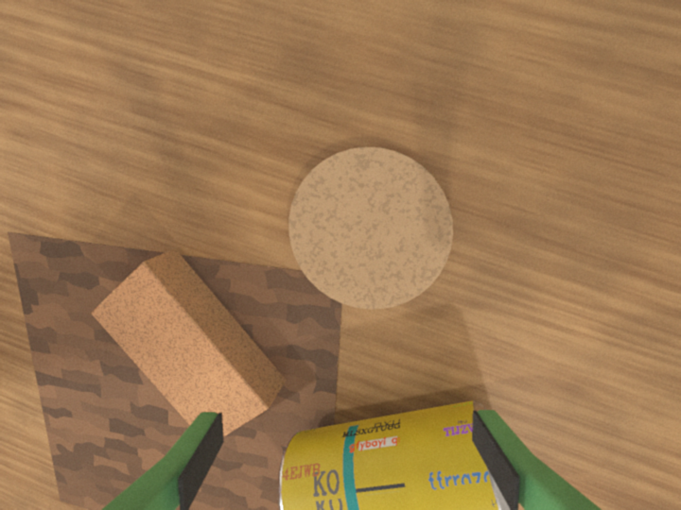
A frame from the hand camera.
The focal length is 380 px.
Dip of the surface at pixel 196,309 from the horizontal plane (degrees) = 90
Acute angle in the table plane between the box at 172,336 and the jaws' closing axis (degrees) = 51
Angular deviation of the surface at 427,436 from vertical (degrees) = 17
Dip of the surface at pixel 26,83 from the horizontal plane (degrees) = 0
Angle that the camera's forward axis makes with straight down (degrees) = 20
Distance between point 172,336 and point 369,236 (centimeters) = 13
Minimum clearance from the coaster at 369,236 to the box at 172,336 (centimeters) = 6
